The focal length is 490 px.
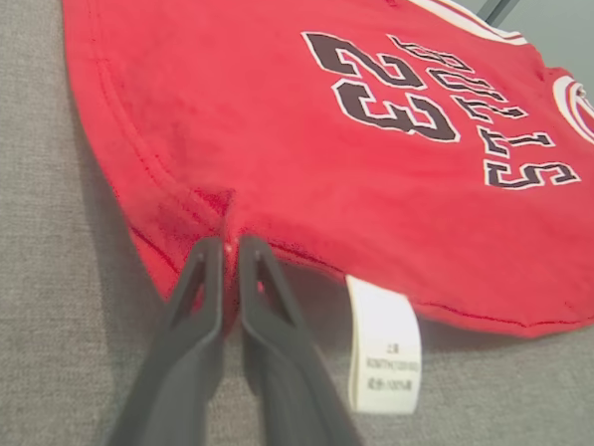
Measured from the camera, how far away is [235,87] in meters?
0.225

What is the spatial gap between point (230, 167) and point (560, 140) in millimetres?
254

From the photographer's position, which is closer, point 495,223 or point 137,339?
point 137,339

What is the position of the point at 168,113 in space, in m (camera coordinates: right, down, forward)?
(-0.051, -0.043, 0.190)

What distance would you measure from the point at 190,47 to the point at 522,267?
18.4 cm

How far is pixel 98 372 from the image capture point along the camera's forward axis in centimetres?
13.6

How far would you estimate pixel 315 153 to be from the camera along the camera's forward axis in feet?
0.714

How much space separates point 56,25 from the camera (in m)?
0.213

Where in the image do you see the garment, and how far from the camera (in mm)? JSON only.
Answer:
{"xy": [299, 135], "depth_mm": 221}

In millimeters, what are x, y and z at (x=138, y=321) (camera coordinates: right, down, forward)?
(-49, 30, 149)

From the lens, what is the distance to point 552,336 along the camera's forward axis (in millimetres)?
231

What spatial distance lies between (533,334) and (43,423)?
18.6 centimetres

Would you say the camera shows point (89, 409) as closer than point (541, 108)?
Yes

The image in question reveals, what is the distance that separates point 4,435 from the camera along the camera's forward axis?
0.119 meters

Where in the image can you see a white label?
(384, 343)

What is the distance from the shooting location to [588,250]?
0.848 feet

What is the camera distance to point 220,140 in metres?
0.190

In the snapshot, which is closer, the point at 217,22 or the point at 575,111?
the point at 217,22

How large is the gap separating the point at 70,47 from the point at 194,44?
60 mm
